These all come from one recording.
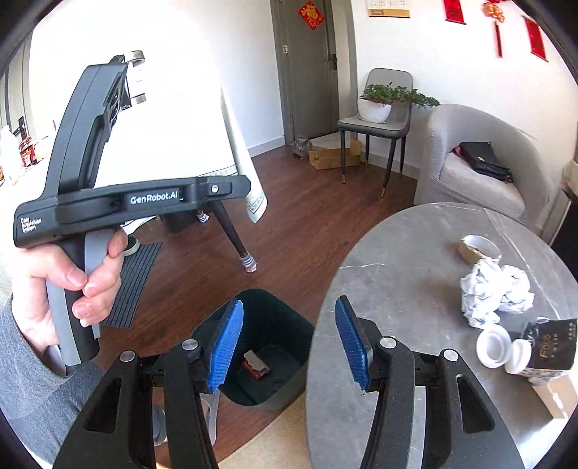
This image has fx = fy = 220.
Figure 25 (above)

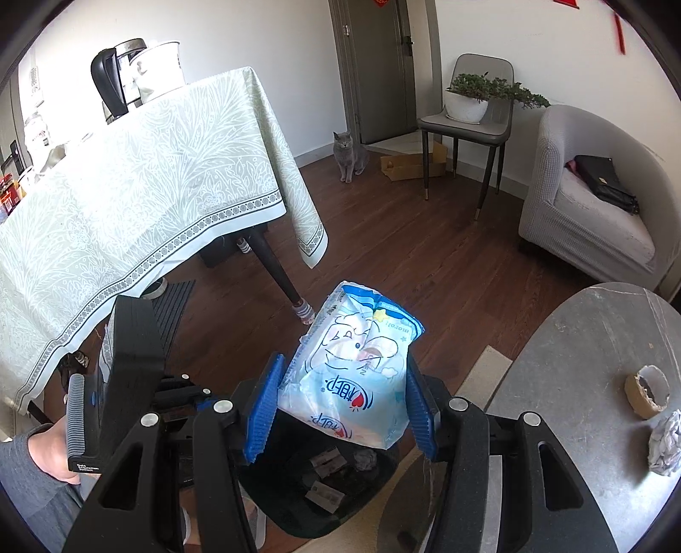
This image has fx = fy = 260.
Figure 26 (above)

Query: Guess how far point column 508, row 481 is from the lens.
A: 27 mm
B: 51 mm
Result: B
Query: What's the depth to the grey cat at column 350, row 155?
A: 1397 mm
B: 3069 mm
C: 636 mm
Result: A
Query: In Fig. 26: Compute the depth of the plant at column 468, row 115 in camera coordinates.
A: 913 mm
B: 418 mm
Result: A
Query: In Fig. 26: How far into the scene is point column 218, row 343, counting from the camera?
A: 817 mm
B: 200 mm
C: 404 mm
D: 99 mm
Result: A
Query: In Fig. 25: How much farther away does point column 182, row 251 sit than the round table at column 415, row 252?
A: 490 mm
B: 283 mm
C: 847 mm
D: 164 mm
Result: C
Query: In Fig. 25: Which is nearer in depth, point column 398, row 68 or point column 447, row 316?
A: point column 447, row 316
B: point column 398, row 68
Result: A
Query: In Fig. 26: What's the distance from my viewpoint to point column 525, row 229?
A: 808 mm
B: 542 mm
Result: A
